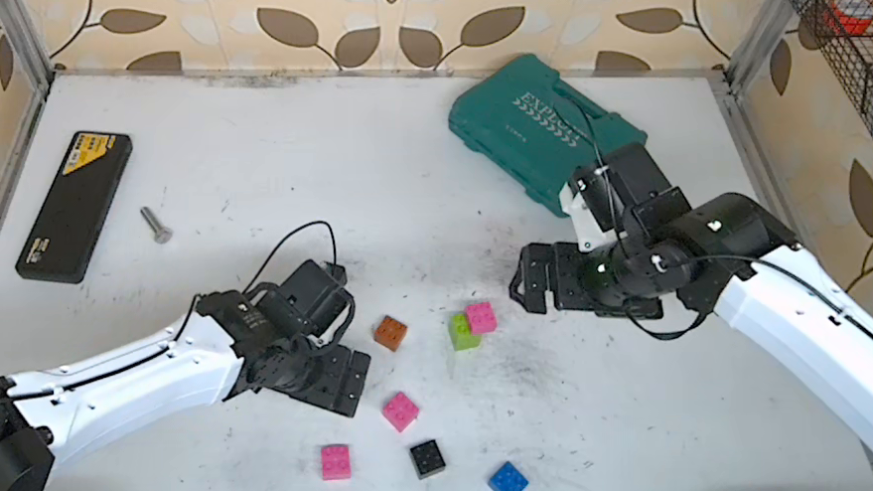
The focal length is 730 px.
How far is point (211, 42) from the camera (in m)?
1.210
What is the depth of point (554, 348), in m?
0.931
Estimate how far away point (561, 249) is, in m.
0.701
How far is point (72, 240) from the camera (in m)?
1.005
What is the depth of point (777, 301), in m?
0.494
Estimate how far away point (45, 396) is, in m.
0.471
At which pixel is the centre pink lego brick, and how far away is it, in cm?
(400, 410), 86.9 cm
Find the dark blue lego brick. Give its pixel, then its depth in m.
(507, 483), 0.813 m
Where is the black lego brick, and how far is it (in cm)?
(426, 456), 82.5 cm
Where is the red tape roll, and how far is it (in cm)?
(850, 13), 81.6 cm
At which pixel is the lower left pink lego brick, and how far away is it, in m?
(337, 459), 0.823 m
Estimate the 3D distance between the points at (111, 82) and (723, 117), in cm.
100.4
